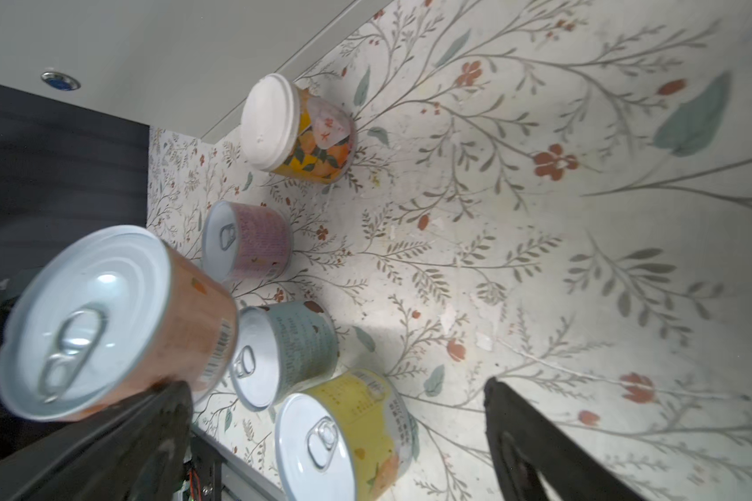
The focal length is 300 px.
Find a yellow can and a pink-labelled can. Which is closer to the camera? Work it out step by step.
Yellow can: at (342, 424), depth ~ 17.4 cm
Pink-labelled can: at (248, 237), depth ~ 26.9 cm
Compare the depths: 17.4 < 26.9
Closer to the camera: yellow can
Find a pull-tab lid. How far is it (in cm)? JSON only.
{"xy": [83, 321], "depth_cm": 12.0}
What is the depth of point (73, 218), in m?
0.610
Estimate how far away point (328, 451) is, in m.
0.176
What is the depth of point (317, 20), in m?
0.249
